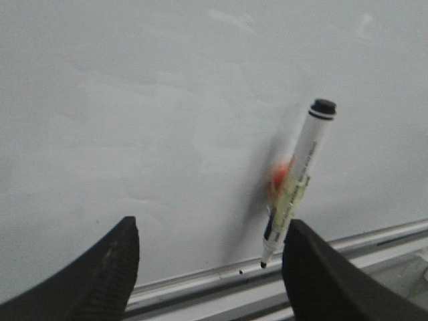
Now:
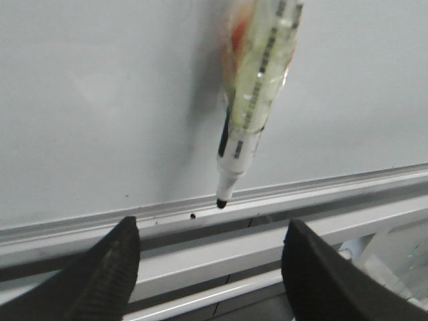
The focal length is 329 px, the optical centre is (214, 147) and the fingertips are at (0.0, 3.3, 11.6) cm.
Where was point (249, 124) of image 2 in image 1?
[283, 225]
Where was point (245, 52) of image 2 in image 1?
[283, 193]
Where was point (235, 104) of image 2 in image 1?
[276, 215]
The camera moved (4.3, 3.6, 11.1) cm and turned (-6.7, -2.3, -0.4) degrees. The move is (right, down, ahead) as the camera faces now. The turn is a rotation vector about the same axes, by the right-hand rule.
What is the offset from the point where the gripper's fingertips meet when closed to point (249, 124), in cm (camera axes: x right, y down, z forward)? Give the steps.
Match in image 1: (283, 225)
Lens distortion: small
With the camera's turn undone = (283, 225) rotated by (6.7, 2.3, 0.4) degrees = (295, 186)
Disparity in y = 186 - 124 = 62 px
Pixels from centre = 186 - 147 = 39 px
Depth = (focal length · move down - pixels from centre · move ahead) / disparity = (329 · 3.6 - 39 · 11.1) / 62 = (1184.4 - 432.9) / 62 = 751.5 / 62 = 12.1 cm
Right of the camera = (x - centre x) · depth / focal length = (249 - 214) · 12.1 / 329 = 1.3 cm
Down from the camera = (y - centre y) · depth / focal length = (124 - 147) · 12.1 / 329 = -0.8 cm
Offset = (right, down, depth) - fingertips = (1.3, -0.8, 12.1) - (0.0, 3.3, 11.6) = (1.3, -4.1, 0.5) cm
Between the fingers? no
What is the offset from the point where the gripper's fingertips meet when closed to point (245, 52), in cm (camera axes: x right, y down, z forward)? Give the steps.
Match in image 1: (283, 193)
Lens distortion: small
With the camera's turn undone = (283, 193) rotated by (6.7, 2.3, 0.4) degrees = (296, 155)
Disparity in y = 155 - 52 = 103 px
Pixels from centre = 155 - 147 = 8 px
Depth = (focal length · move down - pixels from centre · move ahead) / disparity = (329 · 3.6 - 8 · 11.1) / 103 = (1184.4 - 88.8) / 103 = 1095.6 / 103 = 10.6 cm
Right of the camera = (x - centre x) · depth / focal length = (245 - 214) · 10.6 / 329 = 1.0 cm
Down from the camera = (y - centre y) · depth / focal length = (52 - 147) · 10.6 / 329 = -3.1 cm
Offset = (right, down, depth) - fingertips = (1.0, -3.1, 10.6) - (0.0, 3.3, 11.6) = (1.0, -6.4, -1.0) cm
Between the fingers? no
